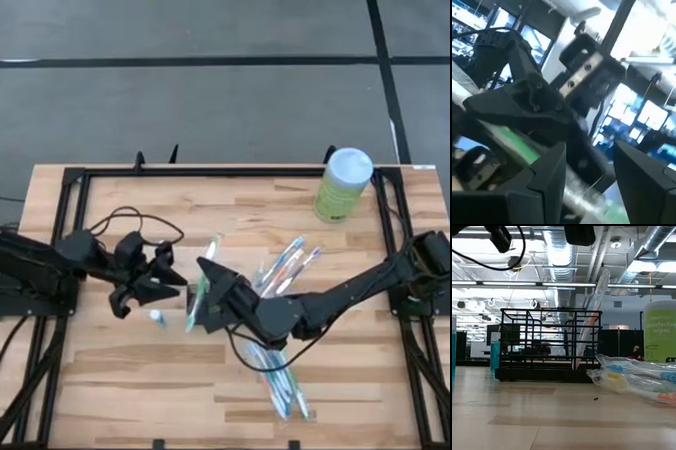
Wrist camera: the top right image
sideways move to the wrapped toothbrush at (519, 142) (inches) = left: 1.9
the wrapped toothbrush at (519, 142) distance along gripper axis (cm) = 2.9
